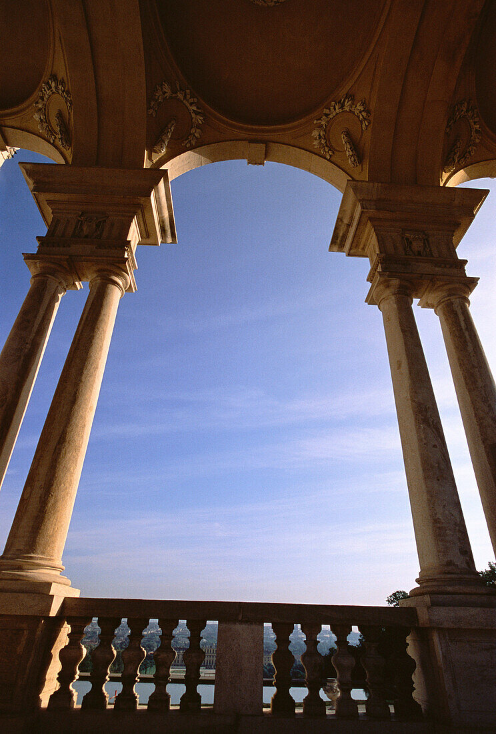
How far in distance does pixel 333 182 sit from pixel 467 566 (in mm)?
12761

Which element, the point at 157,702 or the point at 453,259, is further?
the point at 453,259

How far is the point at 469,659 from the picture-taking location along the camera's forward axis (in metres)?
6.83

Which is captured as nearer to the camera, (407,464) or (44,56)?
(407,464)

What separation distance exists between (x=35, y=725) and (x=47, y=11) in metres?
18.2

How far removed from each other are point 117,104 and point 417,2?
9.21 metres

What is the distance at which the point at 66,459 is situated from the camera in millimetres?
8344

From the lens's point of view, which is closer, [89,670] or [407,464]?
[407,464]

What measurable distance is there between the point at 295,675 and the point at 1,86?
19534 millimetres

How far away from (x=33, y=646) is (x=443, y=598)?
6596mm

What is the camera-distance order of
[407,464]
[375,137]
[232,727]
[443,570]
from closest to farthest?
[232,727], [443,570], [407,464], [375,137]

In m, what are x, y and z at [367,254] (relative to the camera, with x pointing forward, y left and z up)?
(12.97, -3.59, 3.37)

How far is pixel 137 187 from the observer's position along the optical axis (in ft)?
39.1

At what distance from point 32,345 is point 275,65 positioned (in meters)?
13.1

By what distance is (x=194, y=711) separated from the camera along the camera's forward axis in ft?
21.5

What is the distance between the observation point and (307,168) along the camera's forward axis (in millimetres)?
16156

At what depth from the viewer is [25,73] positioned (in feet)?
47.6

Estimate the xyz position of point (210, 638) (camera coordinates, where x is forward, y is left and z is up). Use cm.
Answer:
(715, 62, -448)

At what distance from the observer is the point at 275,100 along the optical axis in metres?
15.8

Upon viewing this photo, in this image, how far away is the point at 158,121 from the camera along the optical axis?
46.2 ft

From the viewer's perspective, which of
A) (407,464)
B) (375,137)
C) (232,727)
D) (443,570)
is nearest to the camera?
(232,727)

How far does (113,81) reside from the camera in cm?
1278

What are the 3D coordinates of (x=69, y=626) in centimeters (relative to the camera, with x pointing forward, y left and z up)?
(732, 303, -439)
